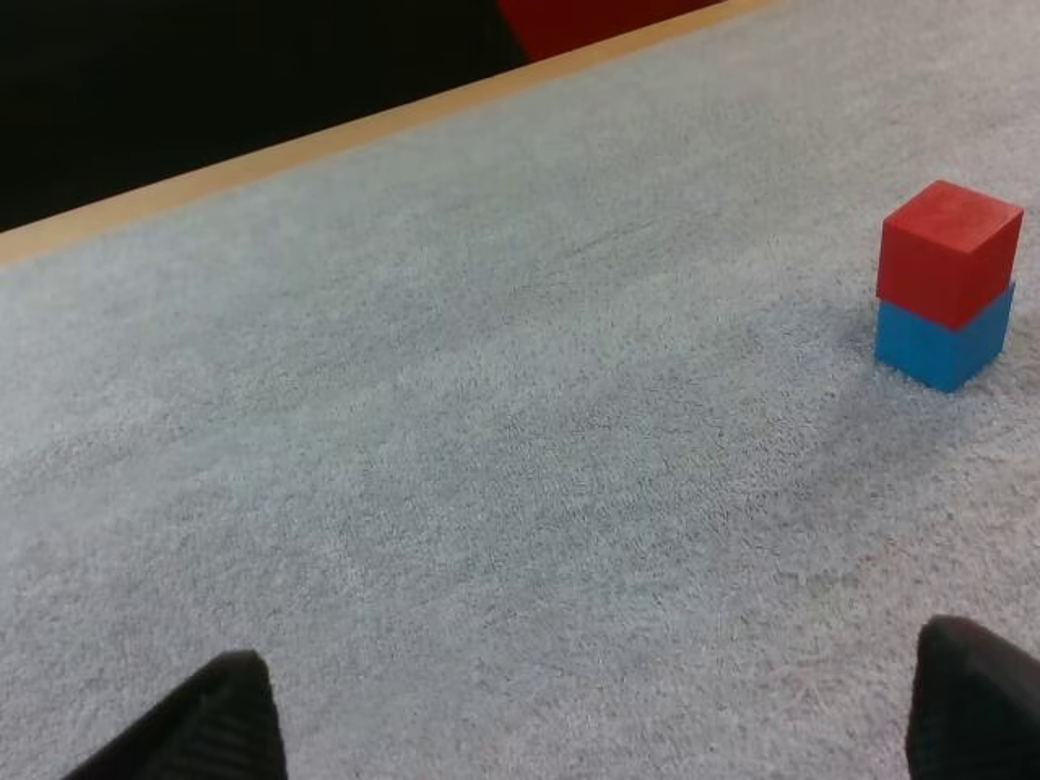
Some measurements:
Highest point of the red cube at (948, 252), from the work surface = 7.7 cm
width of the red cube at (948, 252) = 5.5 cm
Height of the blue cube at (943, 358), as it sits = 3.1 cm
